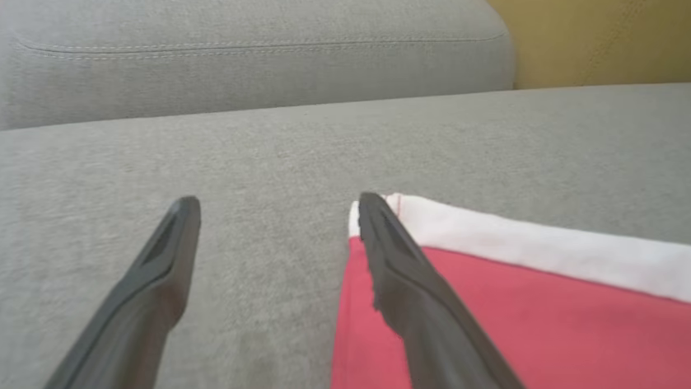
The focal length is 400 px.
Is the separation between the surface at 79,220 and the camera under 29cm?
yes
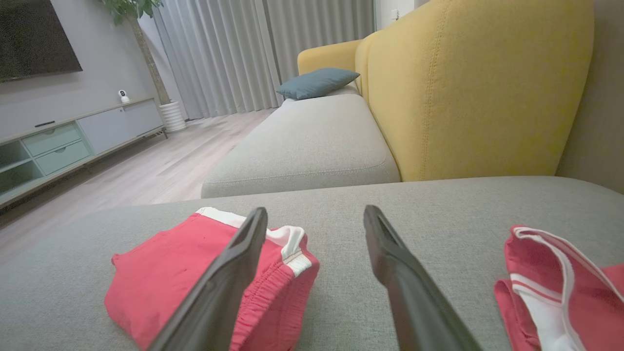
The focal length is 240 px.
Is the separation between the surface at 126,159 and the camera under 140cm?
no
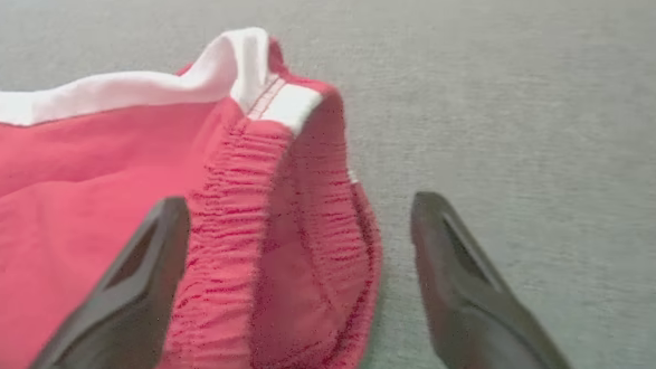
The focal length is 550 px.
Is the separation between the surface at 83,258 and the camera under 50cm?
yes
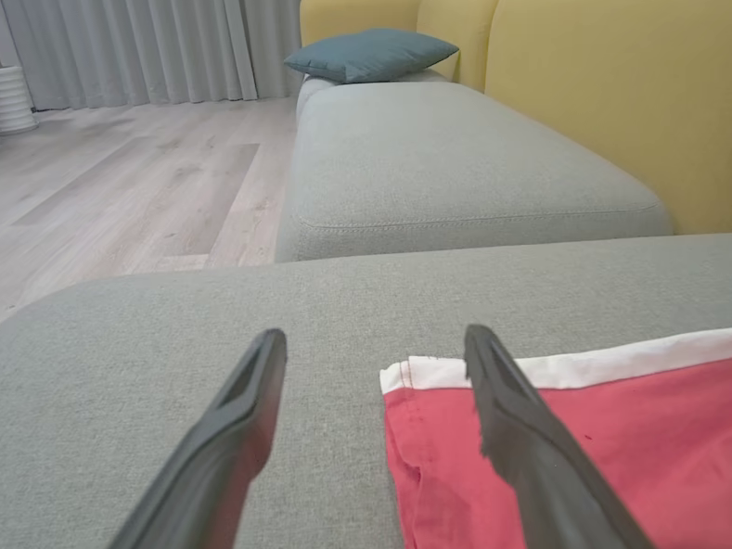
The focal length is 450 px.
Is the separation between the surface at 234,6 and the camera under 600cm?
yes
